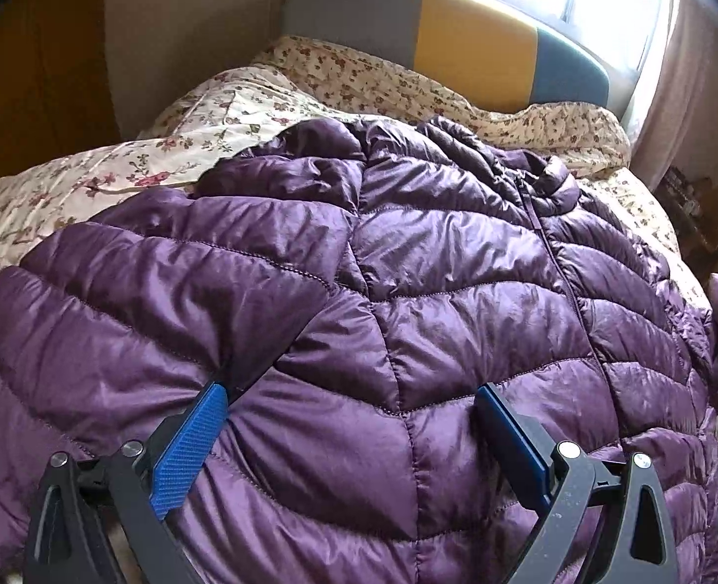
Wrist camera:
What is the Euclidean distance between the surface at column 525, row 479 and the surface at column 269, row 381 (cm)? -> Roughly 8.9cm.
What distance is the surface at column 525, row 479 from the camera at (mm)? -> Estimated at 66mm.
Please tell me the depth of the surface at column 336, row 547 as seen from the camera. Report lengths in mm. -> It's about 66mm away.
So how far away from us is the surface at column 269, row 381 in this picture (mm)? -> Looks like 100mm.
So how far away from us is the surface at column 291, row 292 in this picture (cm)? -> 11.3cm.
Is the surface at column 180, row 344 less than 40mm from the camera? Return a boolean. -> False
